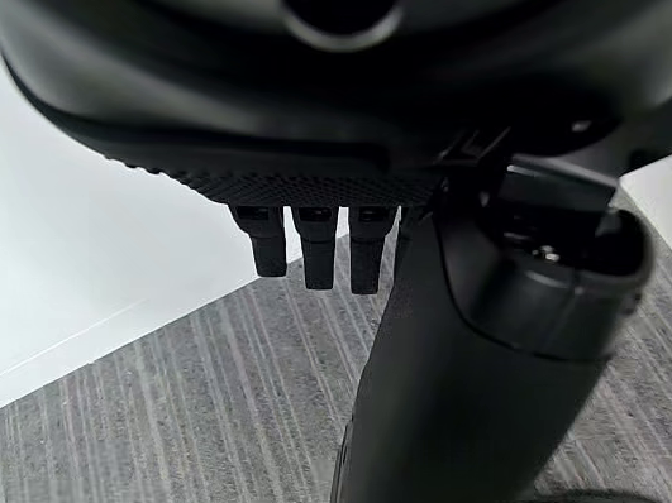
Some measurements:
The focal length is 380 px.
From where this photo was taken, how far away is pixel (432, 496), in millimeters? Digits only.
73
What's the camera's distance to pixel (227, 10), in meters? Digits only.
0.045
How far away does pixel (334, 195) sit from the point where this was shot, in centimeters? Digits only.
8.2
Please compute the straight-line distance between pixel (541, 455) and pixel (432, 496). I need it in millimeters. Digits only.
23
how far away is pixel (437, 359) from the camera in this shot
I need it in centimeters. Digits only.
6.2
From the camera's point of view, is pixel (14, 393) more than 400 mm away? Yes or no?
yes
